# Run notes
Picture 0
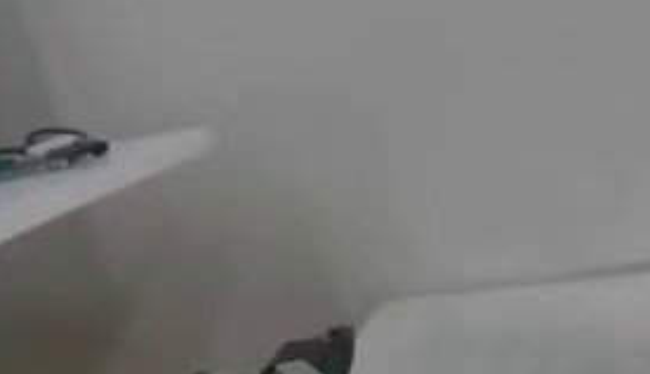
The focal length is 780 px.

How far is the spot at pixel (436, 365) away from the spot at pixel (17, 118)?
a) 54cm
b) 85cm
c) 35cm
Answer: a
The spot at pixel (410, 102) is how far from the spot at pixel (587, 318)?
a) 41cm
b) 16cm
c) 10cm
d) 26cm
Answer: d
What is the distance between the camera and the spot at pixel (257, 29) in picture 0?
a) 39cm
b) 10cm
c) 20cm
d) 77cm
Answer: d
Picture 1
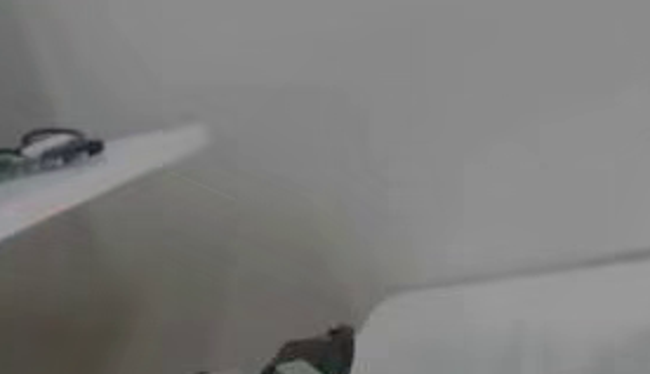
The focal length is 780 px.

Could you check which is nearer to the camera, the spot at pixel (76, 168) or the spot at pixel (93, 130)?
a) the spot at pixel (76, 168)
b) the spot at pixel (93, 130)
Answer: a
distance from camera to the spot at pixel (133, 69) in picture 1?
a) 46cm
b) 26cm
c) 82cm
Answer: c
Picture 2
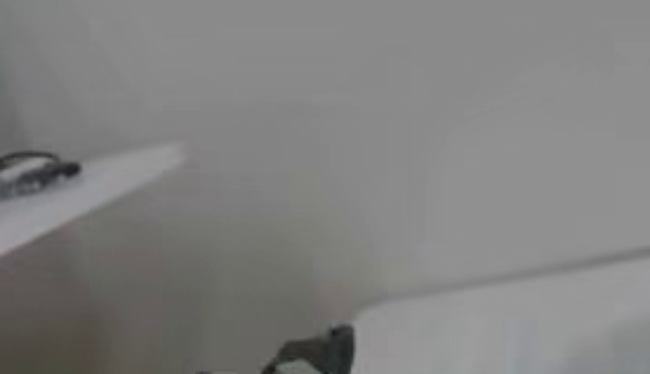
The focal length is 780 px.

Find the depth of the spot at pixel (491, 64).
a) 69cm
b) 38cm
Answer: a
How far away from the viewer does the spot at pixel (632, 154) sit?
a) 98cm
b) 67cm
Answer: b
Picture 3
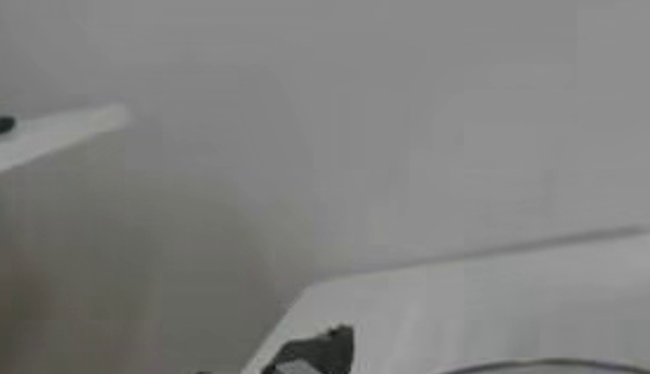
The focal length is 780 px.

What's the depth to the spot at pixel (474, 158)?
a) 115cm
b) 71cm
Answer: b
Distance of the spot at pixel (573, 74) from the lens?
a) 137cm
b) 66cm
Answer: b
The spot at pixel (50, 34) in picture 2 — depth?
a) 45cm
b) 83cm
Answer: b
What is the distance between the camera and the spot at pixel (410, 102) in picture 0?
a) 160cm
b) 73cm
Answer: b
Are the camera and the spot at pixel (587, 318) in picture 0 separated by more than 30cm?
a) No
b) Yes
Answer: b
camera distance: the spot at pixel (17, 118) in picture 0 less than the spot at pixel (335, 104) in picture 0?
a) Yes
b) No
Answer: b
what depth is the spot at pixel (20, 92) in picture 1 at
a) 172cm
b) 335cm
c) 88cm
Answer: c
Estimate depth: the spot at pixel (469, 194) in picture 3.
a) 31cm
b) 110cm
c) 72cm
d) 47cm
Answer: c
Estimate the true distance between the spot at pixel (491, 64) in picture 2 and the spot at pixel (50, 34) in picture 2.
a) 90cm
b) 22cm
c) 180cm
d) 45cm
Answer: d
